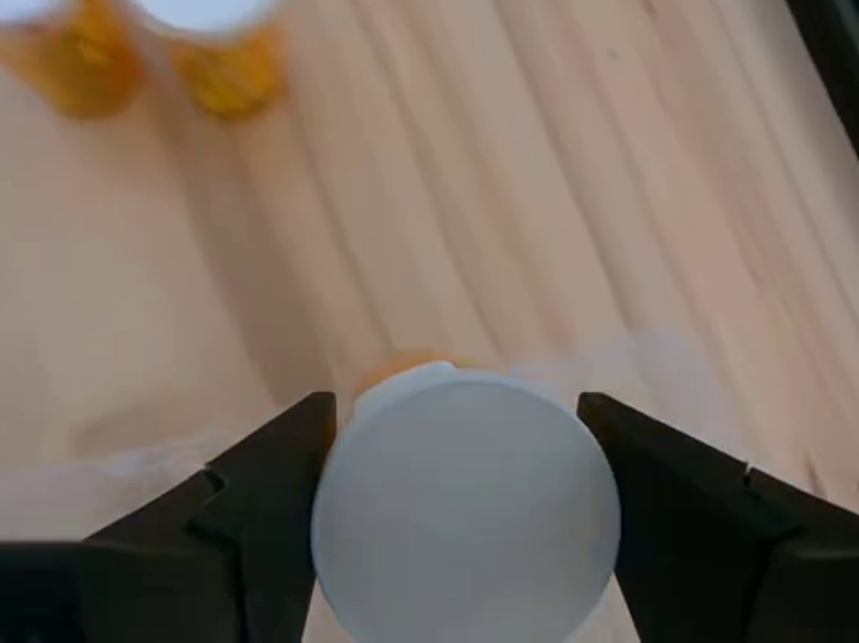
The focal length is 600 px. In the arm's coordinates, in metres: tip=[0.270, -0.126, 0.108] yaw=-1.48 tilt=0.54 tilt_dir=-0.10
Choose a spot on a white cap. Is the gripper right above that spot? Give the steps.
White cap: pixel (465, 485)
Spot straight below the gripper: (467, 414)
Gap right in the picture: about -0.006 m
Gap up in the picture: about -0.010 m
Picture right, in the arm's axes = (cos(yaw), sin(yaw)) = (cos(-1.48), sin(-1.48)) = (0.091, -0.996)
Picture up, in the arm's axes = (-sin(yaw), cos(yaw)) = (0.996, 0.091)
Move = gap right * picture right + gap up * picture up = -0.006 * (0.091, -0.996) + (-0.010) * (0.996, 0.091) = (-0.011, 0.005) m
Target = tip + move = (0.270, -0.126) + (-0.011, 0.005) = (0.259, -0.121) m
Distance to move = sqrt((-0.011)^2 + 0.005^2) = 0.012 m
Lined up (within 0.02 m)? 0.012 < 0.02, so yes
